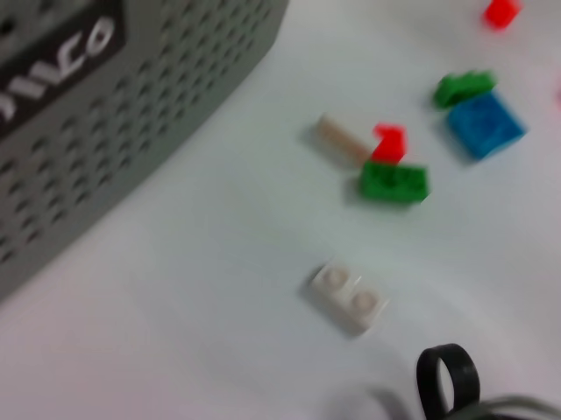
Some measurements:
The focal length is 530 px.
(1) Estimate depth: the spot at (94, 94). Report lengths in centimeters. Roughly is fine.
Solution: 16
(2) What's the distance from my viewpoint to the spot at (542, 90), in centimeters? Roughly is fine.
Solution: 33
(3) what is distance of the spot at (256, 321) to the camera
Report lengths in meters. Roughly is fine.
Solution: 0.23
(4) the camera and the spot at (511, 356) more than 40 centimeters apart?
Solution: No
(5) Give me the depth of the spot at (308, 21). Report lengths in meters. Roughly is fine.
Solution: 0.32
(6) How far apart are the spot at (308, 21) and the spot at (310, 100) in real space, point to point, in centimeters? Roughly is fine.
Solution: 6
